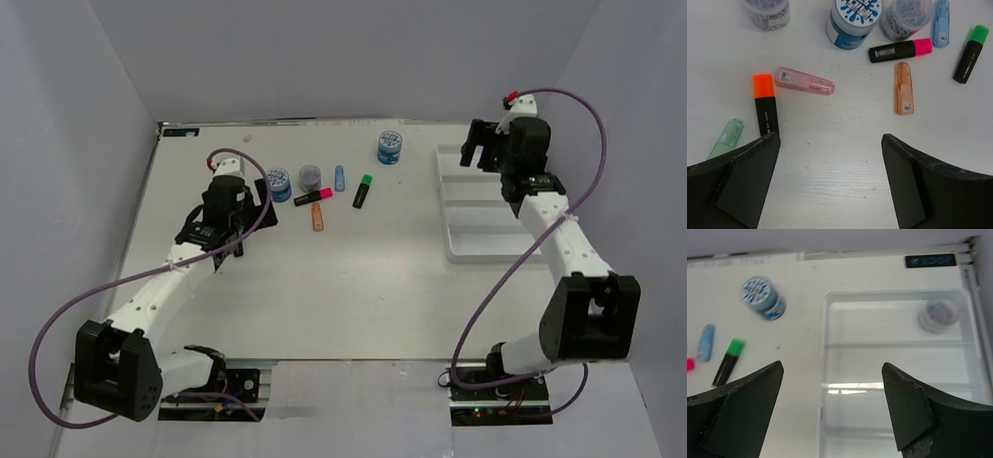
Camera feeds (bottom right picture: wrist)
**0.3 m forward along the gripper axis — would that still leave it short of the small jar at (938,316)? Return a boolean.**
false

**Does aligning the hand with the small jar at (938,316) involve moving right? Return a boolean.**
true

